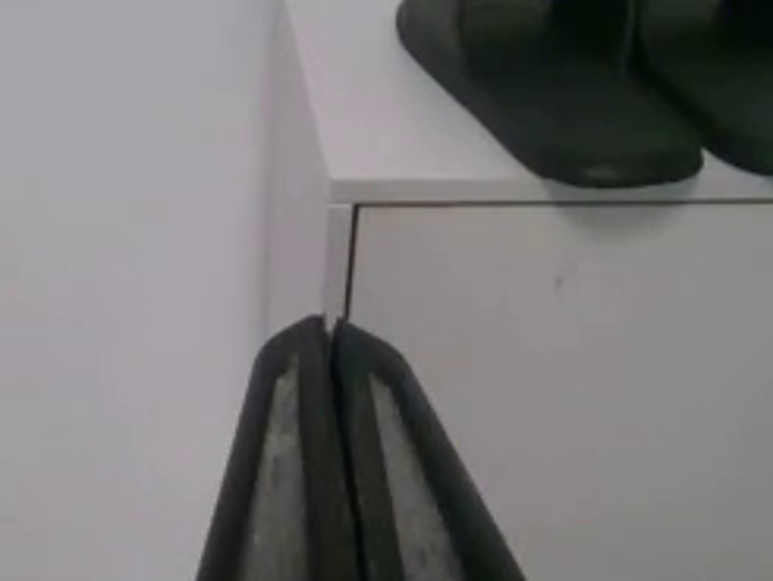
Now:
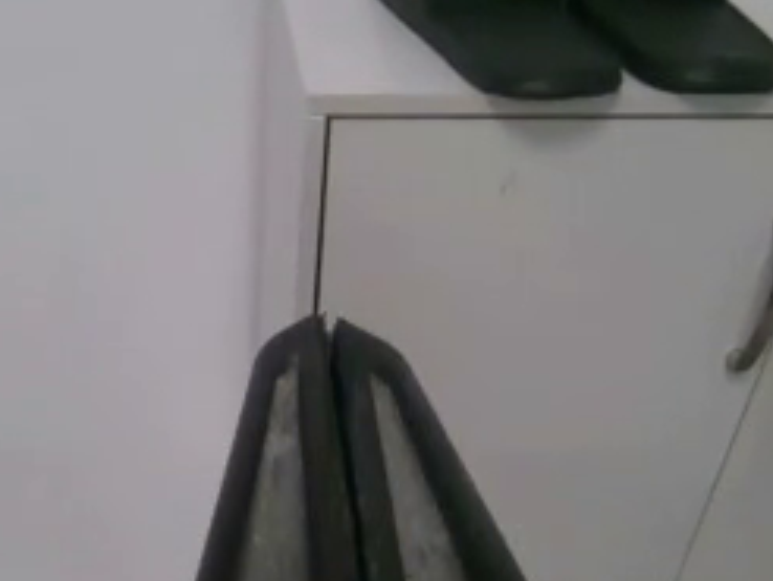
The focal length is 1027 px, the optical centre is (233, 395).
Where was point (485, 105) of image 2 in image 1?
[541, 191]
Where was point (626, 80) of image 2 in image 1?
[708, 162]
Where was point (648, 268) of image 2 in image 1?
[722, 367]
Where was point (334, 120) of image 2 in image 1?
[363, 208]
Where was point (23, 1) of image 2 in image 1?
[6, 41]
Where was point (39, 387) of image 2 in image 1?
[28, 451]
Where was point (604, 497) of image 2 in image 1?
out of view
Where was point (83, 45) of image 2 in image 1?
[73, 88]
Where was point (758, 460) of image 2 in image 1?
out of view
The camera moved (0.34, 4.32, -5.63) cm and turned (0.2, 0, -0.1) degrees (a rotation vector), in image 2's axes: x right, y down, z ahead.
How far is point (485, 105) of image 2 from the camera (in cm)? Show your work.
In image 1: (541, 191)
Lens distortion: small
Without the rotation = (541, 191) rotated by (-0.2, 0, 0.1) degrees = (541, 195)
Disparity in y = 195 − 105 = 90 px
Pixels from centre = 195 − 395 = -200 px
Depth = (focal length × move down − pixels from centre × move ahead) ÷ disparity = (1027 × 4.32 − (-200) × (-5.63)) ÷ 90 = (4436.64 − 1126) ÷ 90 = 3310.64 ÷ 90 = 36.8 cm
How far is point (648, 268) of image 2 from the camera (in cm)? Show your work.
In image 1: (722, 367)
Lens distortion: small
Without the rotation = (722, 367) rotated by (-0.2, 0, 0.1) degrees = (722, 371)
Disparity in y = 371 − 268 = 103 px
Pixels from centre = 371 − 395 = -24 px
Depth = (focal length × move down − pixels from centre × move ahead) ÷ disparity = (1027 × 4.32 − (-24) × (-5.63)) ÷ 103 = (4436.64 − 135.12) ÷ 103 = 4301.52 ÷ 103 = 41.8 cm
